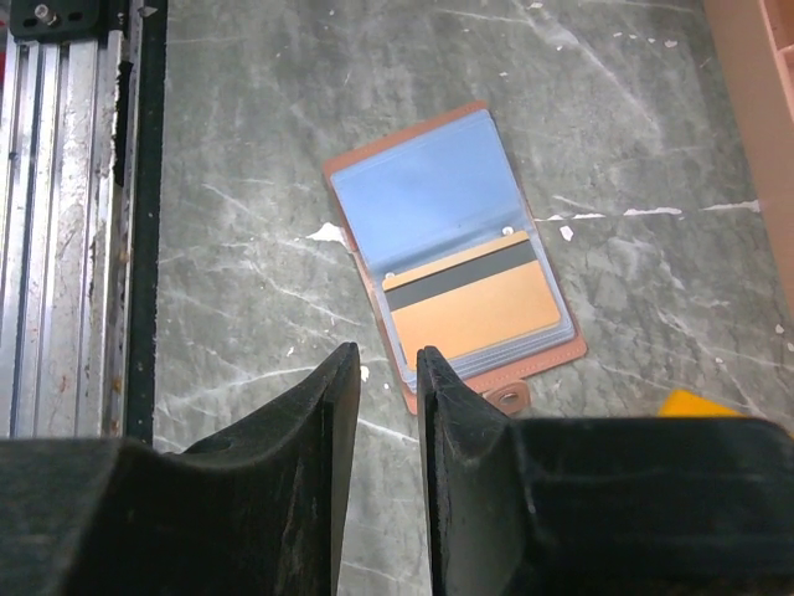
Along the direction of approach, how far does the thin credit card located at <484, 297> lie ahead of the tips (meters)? Approx. 0.086 m.
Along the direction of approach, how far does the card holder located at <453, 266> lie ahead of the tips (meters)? Approx. 0.103 m.
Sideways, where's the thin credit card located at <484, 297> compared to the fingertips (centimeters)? Looks like 4.5 cm right.
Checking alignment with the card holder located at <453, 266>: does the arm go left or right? Looks like right.
